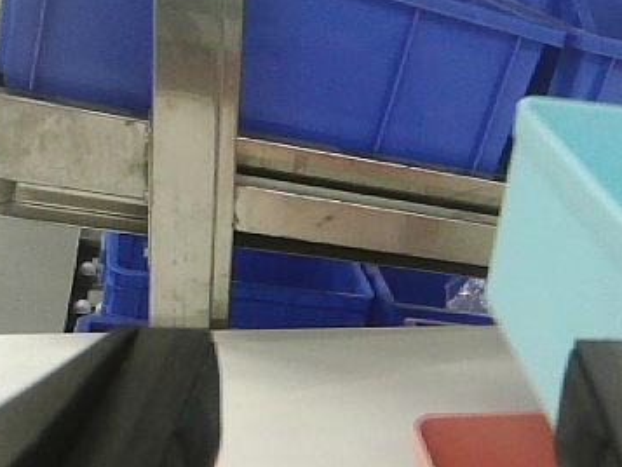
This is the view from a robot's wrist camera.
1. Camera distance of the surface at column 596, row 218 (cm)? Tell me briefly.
Depth: 30.7 cm.
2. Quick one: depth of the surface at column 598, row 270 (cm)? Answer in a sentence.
The camera is 30.8 cm from the surface at column 598, row 270.
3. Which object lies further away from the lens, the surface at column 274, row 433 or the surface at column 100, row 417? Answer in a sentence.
I'd go with the surface at column 274, row 433.
